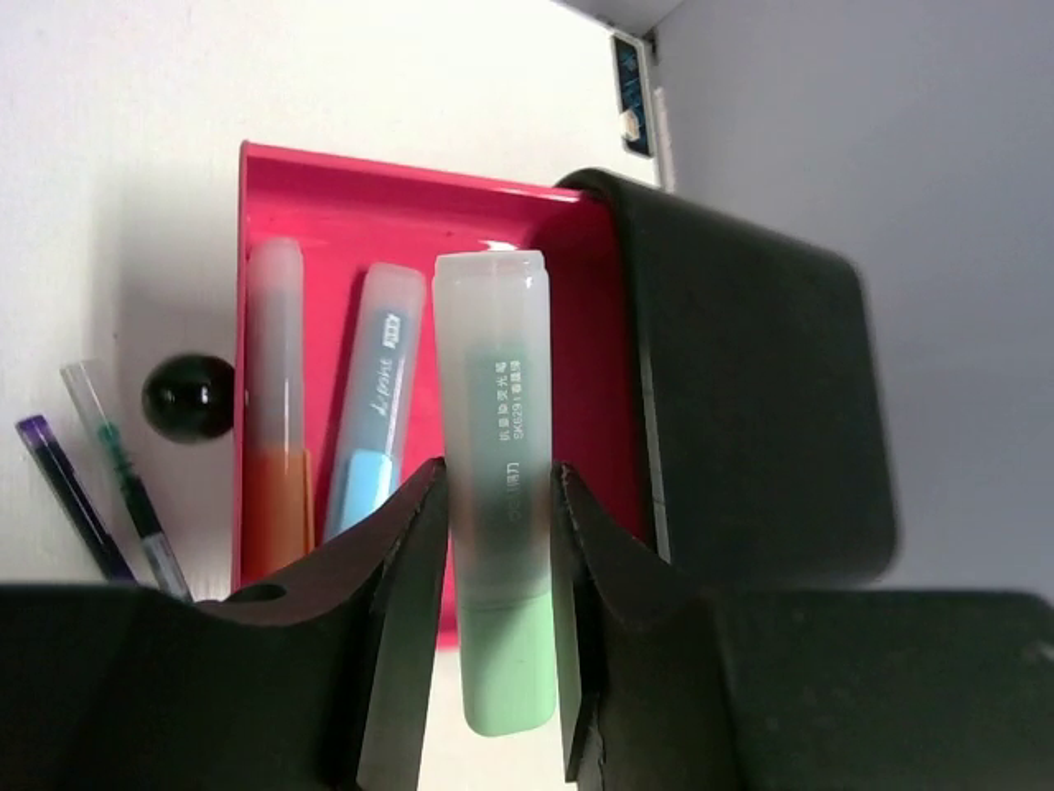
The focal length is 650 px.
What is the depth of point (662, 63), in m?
0.602
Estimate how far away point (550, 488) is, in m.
0.135
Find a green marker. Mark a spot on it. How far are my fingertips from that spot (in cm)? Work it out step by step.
Where the fingertips would meet: at (500, 477), depth: about 14.9 cm
Green marker: at (491, 295), depth: about 12.4 cm
Ahead = object depth - fingertip depth = 12.4 - 14.9 = -2.5 cm
Right of the fingertips: about -0.1 cm
Down from the fingertips: about -3.8 cm
Straight-line distance = sqrt(ahead^2 + right^2 + down^2) = sqrt((-2.5)^2 + (-0.1)^2 + (-3.8)^2) = 4.5 cm
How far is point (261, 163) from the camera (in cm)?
21.7
